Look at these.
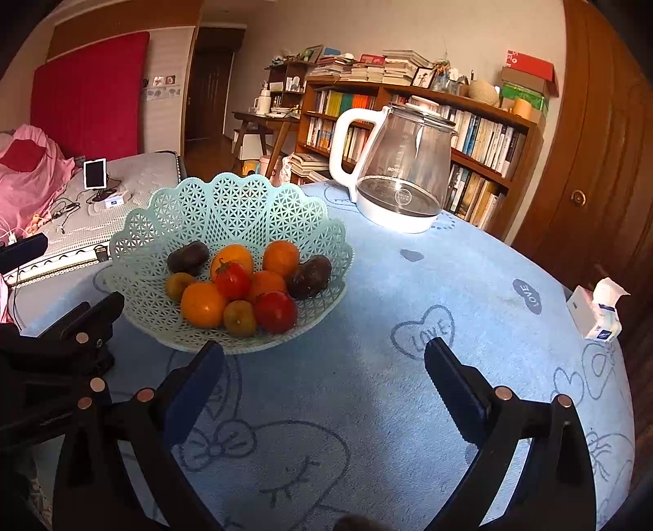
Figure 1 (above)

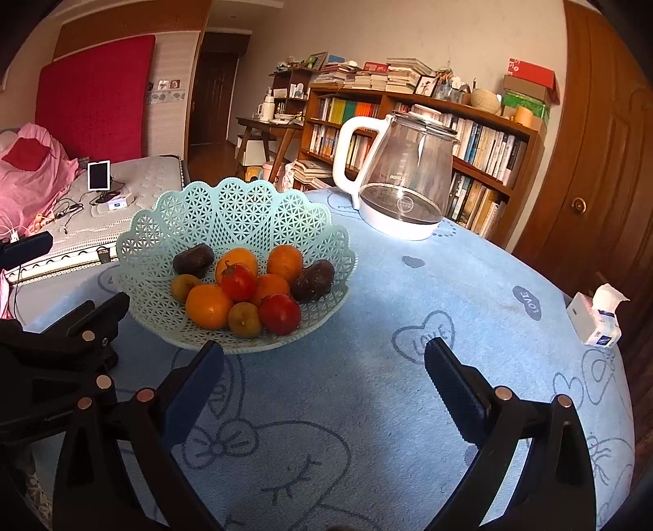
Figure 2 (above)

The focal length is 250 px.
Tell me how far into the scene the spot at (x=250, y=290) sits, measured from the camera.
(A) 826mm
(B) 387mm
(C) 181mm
(C) 181mm

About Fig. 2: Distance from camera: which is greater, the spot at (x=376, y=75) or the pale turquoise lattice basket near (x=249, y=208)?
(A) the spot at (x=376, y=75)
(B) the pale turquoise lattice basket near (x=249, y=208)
(A) the spot at (x=376, y=75)

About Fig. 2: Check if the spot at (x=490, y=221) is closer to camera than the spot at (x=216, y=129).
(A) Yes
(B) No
(A) Yes

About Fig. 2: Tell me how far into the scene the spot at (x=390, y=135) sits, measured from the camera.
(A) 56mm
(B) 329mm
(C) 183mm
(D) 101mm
(B) 329mm

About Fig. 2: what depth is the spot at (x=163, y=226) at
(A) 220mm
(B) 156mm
(A) 220mm

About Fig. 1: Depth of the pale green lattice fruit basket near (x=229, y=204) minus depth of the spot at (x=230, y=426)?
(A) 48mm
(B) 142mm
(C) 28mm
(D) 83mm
(B) 142mm

